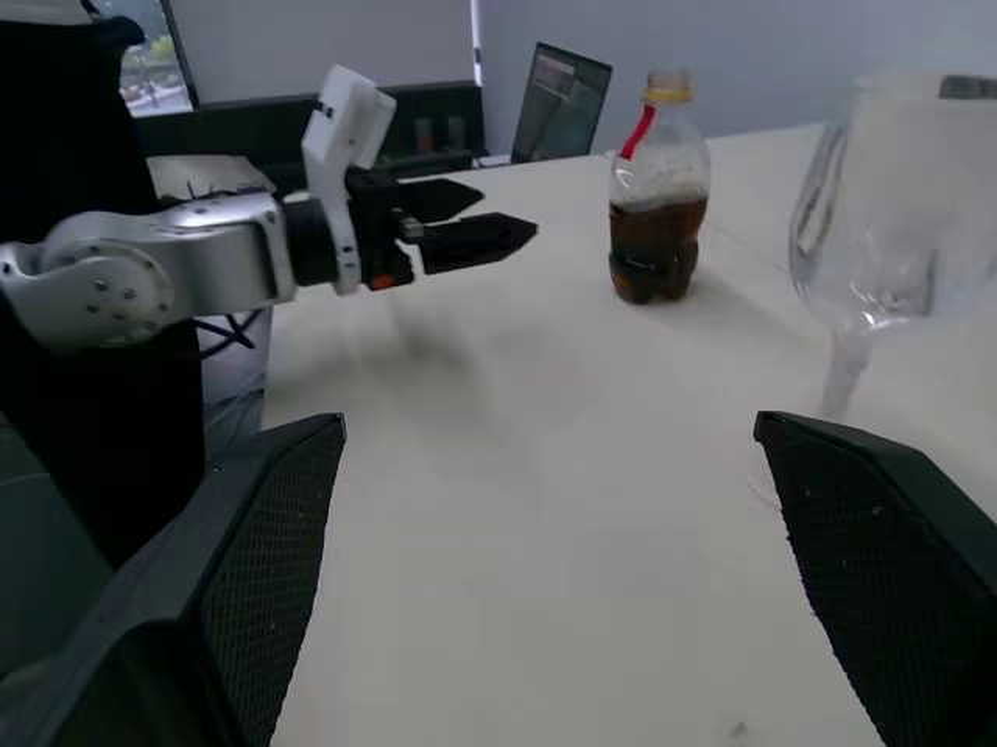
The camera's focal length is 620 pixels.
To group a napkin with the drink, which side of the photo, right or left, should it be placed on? right
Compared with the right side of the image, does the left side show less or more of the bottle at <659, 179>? less
